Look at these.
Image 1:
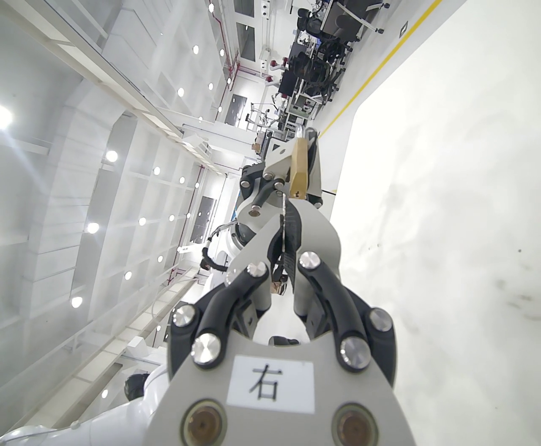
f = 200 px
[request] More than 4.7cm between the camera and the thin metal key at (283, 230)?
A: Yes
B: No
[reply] A
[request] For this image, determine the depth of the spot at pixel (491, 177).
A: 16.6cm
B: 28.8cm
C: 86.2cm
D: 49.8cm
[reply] A
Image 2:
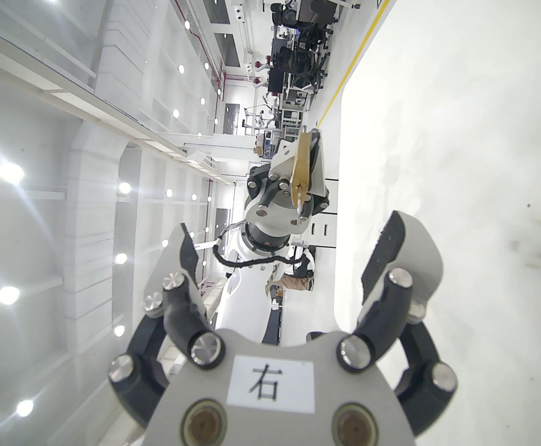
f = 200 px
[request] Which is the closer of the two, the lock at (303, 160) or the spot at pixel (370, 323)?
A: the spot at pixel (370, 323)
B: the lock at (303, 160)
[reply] A
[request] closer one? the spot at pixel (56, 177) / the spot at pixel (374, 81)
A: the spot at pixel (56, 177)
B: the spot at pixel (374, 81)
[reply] B
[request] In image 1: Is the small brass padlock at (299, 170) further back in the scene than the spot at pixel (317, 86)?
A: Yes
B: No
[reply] B
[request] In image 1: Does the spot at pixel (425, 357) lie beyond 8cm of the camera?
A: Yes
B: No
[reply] A
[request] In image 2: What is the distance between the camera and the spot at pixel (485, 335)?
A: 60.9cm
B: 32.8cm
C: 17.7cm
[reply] C
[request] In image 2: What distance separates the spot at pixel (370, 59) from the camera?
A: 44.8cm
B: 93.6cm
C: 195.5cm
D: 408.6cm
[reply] A
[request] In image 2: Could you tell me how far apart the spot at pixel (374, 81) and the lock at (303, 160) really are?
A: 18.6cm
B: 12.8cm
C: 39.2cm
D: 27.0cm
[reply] C
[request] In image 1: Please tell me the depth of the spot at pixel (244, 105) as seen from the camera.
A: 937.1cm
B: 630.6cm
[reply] B
